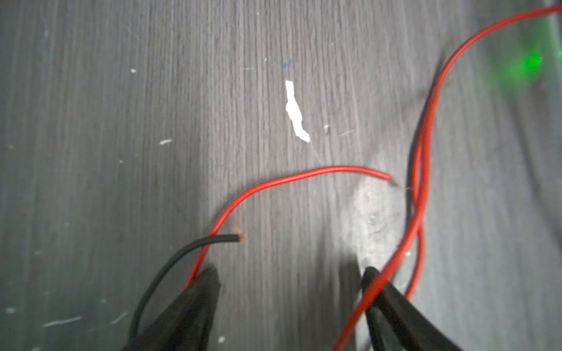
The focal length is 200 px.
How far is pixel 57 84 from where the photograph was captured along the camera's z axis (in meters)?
0.10

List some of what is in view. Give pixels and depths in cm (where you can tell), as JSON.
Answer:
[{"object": "black cable", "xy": [210, 240]}, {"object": "table", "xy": [122, 121], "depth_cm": 10.3}]

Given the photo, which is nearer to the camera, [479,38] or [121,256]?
[121,256]

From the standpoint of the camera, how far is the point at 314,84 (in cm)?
11.0

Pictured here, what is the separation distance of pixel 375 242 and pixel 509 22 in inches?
5.84

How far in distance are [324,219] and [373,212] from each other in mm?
26

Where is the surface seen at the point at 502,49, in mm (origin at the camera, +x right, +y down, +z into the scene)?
(130, -67, 118)

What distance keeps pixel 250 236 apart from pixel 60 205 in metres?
0.10

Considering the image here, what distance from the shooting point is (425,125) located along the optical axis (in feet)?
0.36

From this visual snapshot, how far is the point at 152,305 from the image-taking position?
94mm

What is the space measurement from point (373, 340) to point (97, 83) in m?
0.18

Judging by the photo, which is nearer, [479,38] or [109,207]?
[109,207]

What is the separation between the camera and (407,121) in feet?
0.36

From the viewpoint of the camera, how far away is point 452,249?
0.339ft

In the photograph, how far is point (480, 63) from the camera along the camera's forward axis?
0.12m

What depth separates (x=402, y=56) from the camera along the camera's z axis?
0.12 metres

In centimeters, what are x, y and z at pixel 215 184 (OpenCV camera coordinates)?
(-3.7, 0.8, 10.2)
